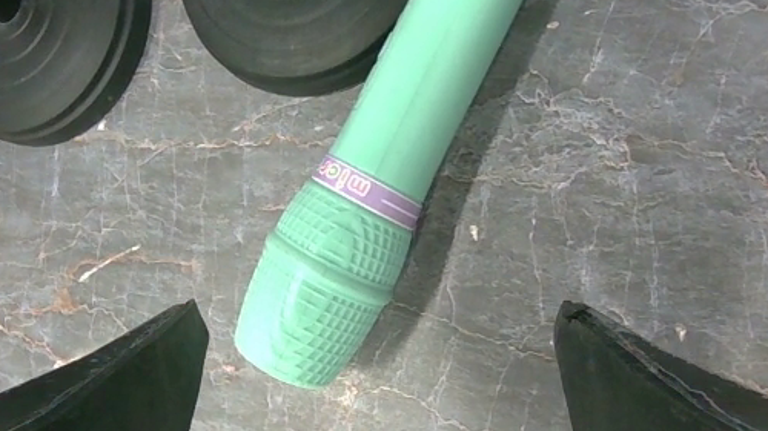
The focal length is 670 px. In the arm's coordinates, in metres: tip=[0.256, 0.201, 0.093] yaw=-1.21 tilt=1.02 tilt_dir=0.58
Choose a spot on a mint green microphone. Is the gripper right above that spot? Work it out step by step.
Mint green microphone: at (429, 74)
Going straight down, the gripper lands at: (459, 313)
Gap right in the picture ≈ -0.001 m
Gap up in the picture ≈ 0.073 m
Picture right, in the arm's axes = (cos(yaw), sin(yaw)) = (cos(-1.21), sin(-1.21)) = (0.353, -0.936)
Picture up, in the arm's axes = (-sin(yaw), cos(yaw)) = (0.936, 0.353)
Move = gap right * picture right + gap up * picture up = -0.001 * (0.353, -0.936) + 0.073 * (0.936, 0.353) = (0.068, 0.027) m
New position = tip + move = (0.256, 0.201) + (0.068, 0.027) = (0.324, 0.228) m
Length of the move = sqrt(0.068^2 + 0.027^2) = 0.073 m
Lined up (within 0.02 m)? 0.073 >= 0.02, so no
